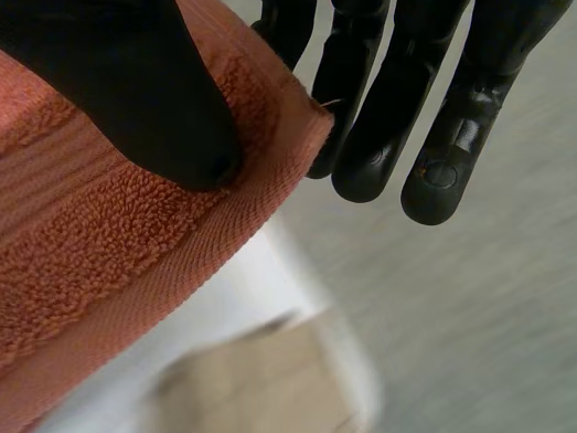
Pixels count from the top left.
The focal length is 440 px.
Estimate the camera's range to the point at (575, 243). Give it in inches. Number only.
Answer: 20.6
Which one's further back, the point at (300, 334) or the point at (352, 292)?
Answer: point at (352, 292)
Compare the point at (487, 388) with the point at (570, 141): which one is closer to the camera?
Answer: point at (570, 141)
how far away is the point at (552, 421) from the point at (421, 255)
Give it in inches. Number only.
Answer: 11.2
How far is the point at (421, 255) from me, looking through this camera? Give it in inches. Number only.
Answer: 23.2
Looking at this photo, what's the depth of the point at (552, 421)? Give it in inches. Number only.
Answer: 22.8
